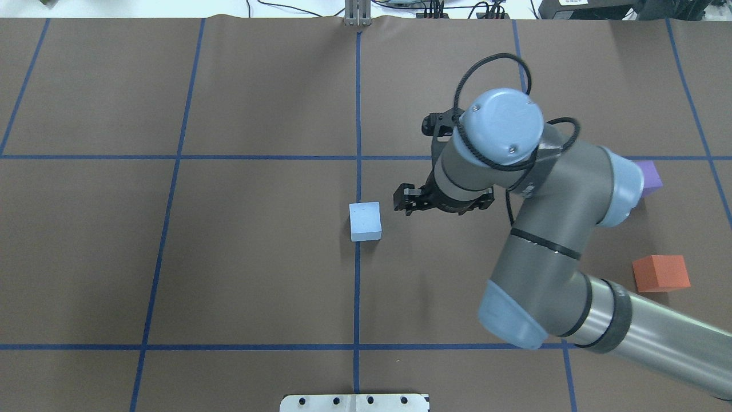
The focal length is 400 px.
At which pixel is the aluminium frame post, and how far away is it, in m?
(357, 12), 0.991 m
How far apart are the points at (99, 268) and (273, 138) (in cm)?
43.9
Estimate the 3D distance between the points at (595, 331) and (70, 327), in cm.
87.8
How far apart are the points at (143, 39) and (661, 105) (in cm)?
129.0
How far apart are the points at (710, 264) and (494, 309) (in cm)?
70.1
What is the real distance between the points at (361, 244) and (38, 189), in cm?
70.5
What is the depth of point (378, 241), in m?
0.828
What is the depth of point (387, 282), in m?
0.802
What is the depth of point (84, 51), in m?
0.988
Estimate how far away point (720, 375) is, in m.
0.422
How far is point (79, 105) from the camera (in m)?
0.936
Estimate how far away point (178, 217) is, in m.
0.850
